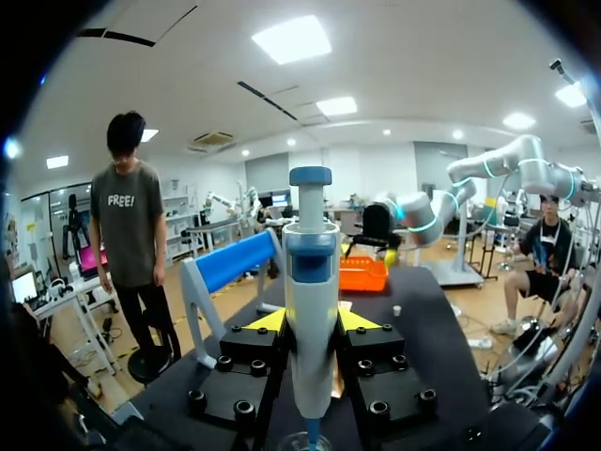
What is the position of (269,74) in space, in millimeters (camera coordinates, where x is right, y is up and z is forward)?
(-473, 1877, 1743)

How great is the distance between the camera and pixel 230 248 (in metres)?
0.390

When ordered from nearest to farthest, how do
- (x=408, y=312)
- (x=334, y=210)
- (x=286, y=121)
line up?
1. (x=408, y=312)
2. (x=286, y=121)
3. (x=334, y=210)

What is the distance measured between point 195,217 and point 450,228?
21.888ft

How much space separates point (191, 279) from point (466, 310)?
2.188 m

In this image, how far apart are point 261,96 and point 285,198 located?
152.29 inches

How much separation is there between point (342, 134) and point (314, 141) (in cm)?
81.1

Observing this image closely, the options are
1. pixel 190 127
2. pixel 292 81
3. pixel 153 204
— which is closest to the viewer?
pixel 153 204

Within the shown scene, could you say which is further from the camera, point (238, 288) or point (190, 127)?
point (190, 127)

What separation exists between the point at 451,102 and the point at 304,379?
12.506 feet

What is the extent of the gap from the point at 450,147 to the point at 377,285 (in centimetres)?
574.0

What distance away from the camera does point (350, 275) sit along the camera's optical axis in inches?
27.55

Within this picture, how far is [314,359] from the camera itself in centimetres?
8.6

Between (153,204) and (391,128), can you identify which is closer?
(153,204)

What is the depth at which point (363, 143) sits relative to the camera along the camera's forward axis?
4945mm

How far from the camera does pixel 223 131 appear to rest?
3323mm

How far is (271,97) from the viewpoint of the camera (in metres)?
2.347

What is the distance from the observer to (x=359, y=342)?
0.212 ft

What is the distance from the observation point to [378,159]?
4.920 m

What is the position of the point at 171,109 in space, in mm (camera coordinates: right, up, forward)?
(-1970, 1780, 1883)

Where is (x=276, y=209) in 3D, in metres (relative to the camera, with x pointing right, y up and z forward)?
(-0.514, 0.379, 2.992)

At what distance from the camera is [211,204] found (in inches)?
109.33
